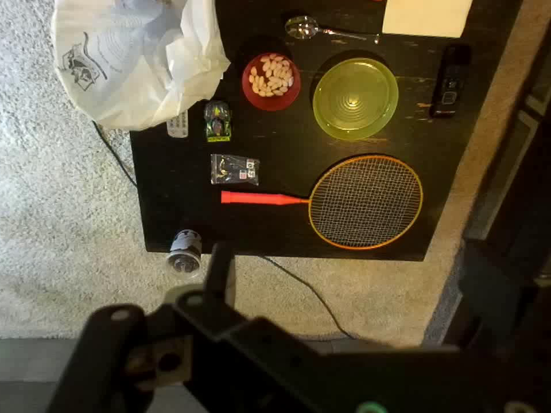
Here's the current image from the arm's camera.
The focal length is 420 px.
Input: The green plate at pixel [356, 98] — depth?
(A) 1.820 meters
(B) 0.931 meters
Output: B
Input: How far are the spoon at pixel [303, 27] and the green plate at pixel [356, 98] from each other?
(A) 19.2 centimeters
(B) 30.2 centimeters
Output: A
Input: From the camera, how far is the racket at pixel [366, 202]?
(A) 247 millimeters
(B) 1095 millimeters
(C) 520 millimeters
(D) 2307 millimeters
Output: B
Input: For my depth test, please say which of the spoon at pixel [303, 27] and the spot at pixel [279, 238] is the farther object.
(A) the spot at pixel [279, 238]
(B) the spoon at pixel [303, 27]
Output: A
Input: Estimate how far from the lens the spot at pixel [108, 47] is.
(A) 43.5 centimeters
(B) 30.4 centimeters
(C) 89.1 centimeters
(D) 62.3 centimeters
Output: D
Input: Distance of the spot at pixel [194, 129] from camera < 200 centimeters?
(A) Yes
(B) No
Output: A
